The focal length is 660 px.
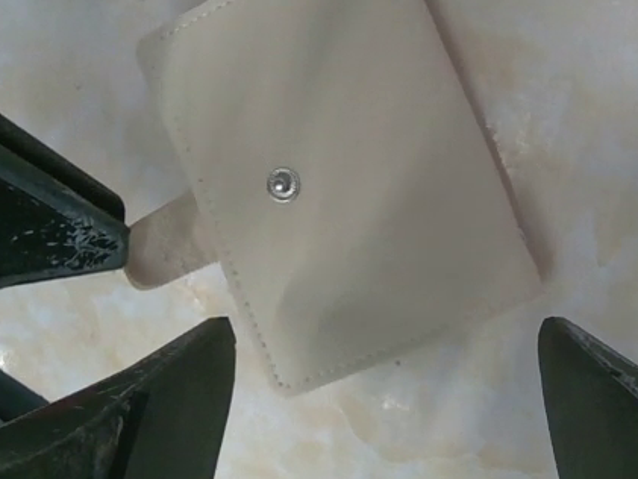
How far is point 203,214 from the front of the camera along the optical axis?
18.5cm

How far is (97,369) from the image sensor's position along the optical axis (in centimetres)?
23.7

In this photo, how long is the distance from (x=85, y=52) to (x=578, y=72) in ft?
0.509

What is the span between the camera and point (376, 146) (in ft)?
0.550

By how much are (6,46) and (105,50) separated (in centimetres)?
4.1

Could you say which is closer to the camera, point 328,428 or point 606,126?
point 606,126

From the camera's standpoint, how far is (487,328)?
0.179 m

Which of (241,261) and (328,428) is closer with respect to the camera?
(241,261)

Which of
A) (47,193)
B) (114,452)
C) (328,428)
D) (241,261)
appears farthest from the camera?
(328,428)

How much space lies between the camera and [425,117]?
16.4 cm

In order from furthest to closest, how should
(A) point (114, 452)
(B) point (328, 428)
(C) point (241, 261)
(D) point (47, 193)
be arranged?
1. (B) point (328, 428)
2. (C) point (241, 261)
3. (D) point (47, 193)
4. (A) point (114, 452)

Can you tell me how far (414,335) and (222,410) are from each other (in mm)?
55

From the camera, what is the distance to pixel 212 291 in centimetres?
21.4

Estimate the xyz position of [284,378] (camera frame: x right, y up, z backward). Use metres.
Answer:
(-0.009, -0.038, -0.180)

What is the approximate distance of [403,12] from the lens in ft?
0.533

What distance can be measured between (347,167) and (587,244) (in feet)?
0.217

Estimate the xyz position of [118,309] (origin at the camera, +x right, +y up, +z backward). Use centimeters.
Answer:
(-6.6, -2.4, -23.0)

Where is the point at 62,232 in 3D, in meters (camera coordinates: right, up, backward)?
(-0.060, 0.002, -0.164)

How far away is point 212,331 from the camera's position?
13.5cm

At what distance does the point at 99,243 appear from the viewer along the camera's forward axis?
0.558 ft

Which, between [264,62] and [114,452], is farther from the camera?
[264,62]

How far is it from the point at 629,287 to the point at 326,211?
8.2cm

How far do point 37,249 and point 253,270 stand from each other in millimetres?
52
